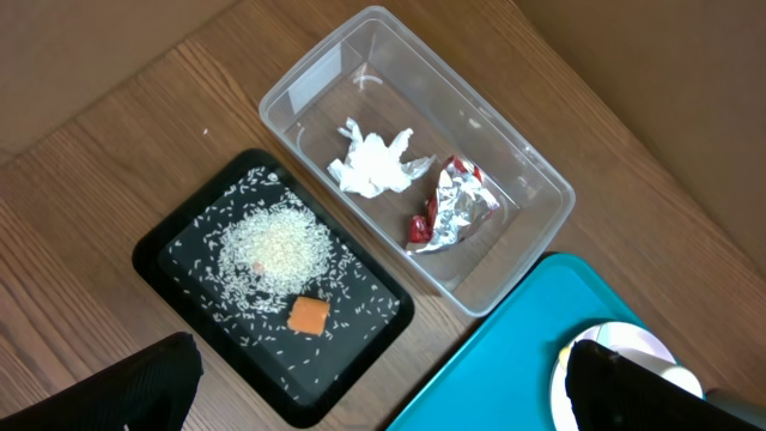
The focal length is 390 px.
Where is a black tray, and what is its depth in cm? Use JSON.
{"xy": [302, 384], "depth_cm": 44.4}
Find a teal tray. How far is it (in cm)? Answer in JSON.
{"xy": [485, 394], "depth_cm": 47.4}
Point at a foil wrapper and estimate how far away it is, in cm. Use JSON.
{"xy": [461, 205], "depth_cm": 44.8}
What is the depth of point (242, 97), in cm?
48.4
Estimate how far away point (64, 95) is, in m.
0.42
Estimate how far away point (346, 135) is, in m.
0.47
